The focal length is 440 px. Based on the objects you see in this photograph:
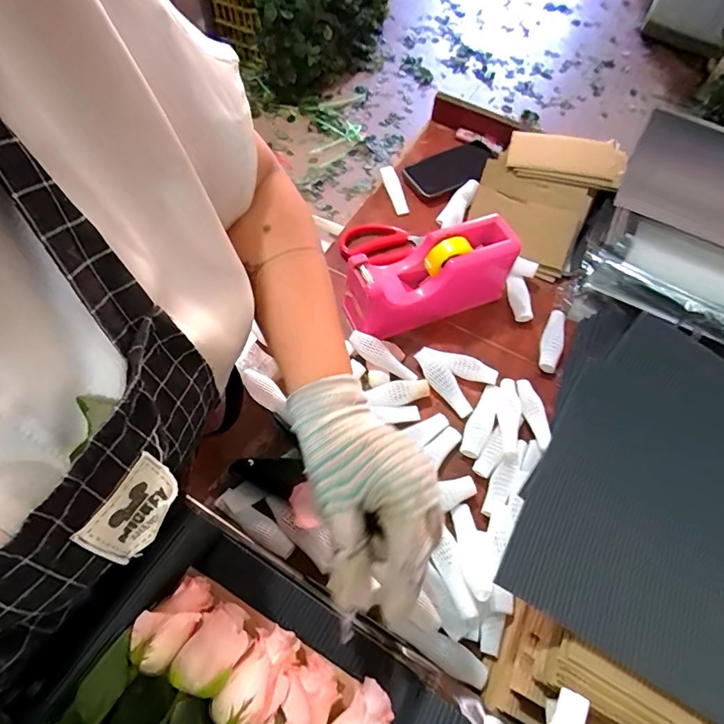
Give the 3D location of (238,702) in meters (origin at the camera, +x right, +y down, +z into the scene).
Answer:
(-0.065, 0.179, 0.231)

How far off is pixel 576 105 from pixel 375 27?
3.485ft

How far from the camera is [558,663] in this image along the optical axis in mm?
300

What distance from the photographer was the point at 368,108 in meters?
2.060

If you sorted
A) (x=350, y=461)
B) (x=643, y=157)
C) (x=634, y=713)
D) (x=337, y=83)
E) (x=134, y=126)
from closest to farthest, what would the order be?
(x=134, y=126), (x=350, y=461), (x=634, y=713), (x=643, y=157), (x=337, y=83)

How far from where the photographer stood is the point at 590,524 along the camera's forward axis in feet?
2.048

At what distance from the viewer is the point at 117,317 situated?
0.195 meters

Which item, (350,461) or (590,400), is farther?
(590,400)

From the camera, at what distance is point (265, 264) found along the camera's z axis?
12.47 inches

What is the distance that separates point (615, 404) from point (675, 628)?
313 millimetres

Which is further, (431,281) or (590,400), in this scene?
(590,400)

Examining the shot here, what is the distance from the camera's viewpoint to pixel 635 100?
2.201 m

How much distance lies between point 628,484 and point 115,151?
0.657 metres

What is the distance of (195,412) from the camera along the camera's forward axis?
0.248 m

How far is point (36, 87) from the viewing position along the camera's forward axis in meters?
0.169

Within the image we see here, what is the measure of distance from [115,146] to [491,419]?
41.0cm

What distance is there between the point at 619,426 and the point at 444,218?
359 mm

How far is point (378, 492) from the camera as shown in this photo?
0.810 feet

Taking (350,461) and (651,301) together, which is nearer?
(350,461)

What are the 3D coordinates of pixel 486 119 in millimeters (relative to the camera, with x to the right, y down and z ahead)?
(194, -379, 691)

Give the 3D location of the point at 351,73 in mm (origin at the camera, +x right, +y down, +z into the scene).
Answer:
(-50, -1443, 2210)

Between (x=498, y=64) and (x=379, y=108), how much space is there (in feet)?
2.088

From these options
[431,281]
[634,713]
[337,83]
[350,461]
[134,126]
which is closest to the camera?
[134,126]
